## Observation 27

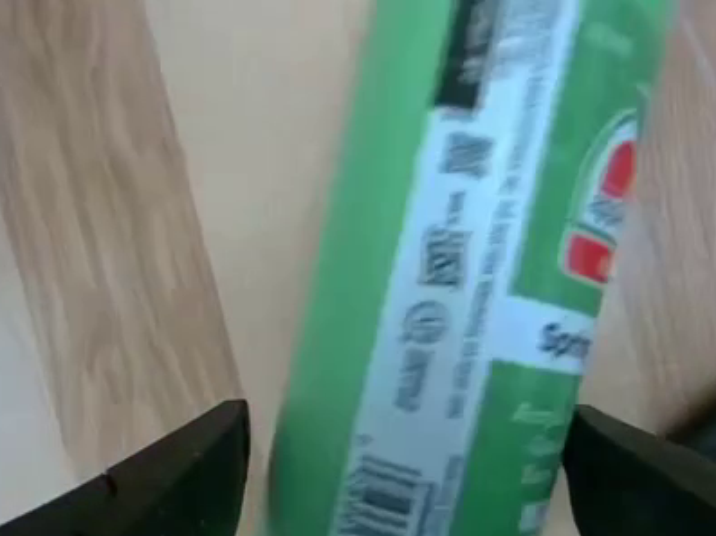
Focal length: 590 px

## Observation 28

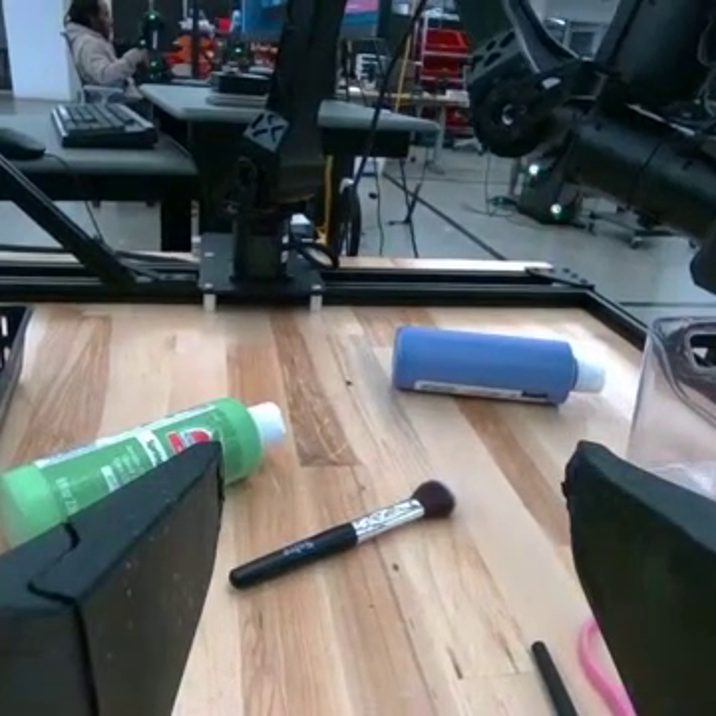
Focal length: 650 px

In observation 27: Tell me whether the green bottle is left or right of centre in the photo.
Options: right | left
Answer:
right
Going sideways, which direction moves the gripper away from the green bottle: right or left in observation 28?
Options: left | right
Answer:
right
